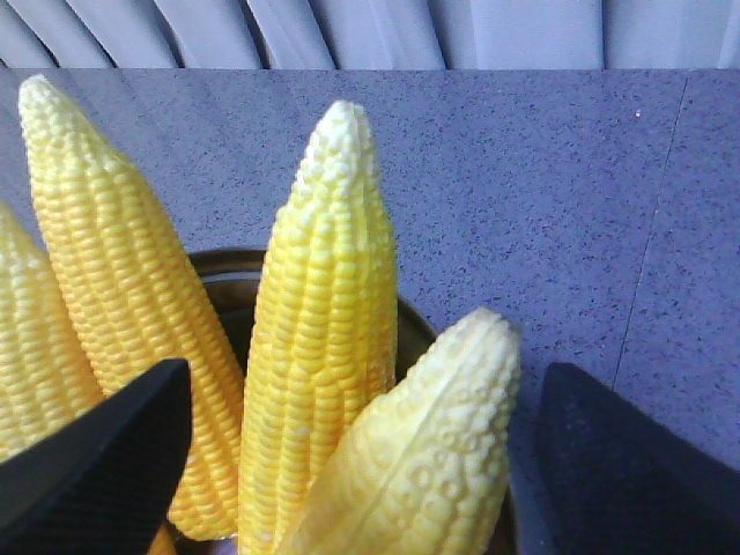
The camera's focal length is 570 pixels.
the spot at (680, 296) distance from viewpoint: 31.4 cm
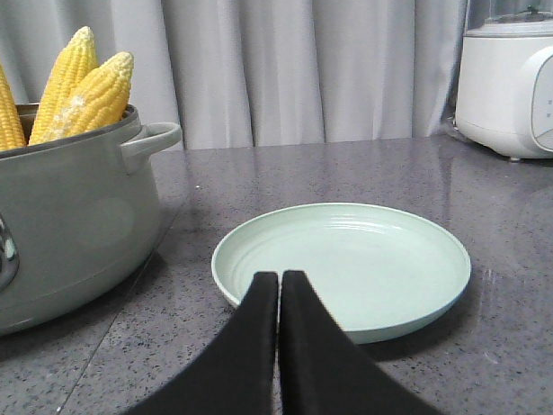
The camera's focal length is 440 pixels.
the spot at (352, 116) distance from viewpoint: 78.2 cm
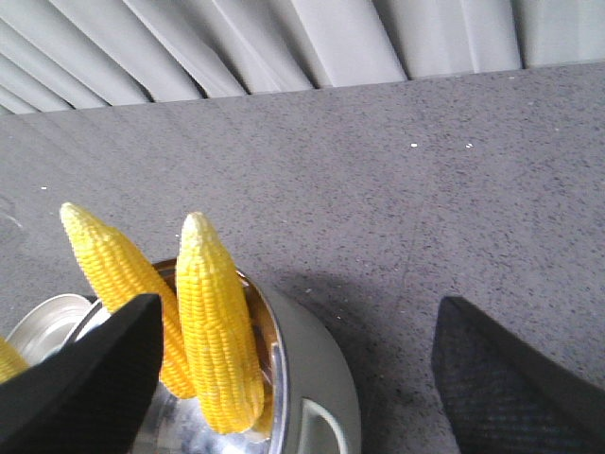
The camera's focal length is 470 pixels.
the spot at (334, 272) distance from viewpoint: 46.4 cm
